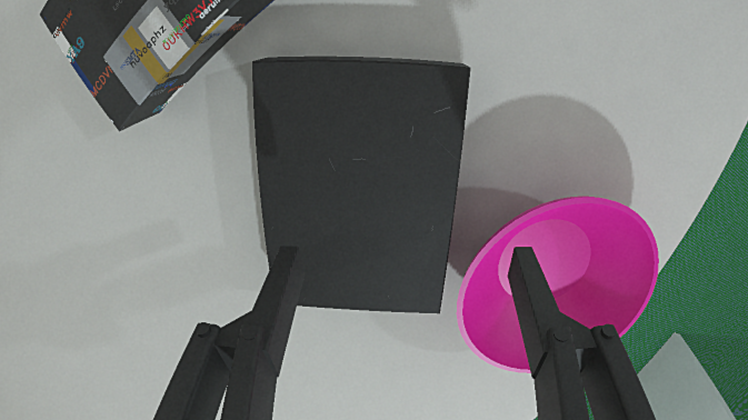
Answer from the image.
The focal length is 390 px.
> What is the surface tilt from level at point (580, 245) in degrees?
0
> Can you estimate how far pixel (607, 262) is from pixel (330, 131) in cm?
15.7
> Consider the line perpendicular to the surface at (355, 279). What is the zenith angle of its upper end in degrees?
0
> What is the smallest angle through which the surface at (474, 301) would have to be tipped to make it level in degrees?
54
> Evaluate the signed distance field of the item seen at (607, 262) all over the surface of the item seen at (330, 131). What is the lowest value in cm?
0.9
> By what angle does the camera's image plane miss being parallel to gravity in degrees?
64
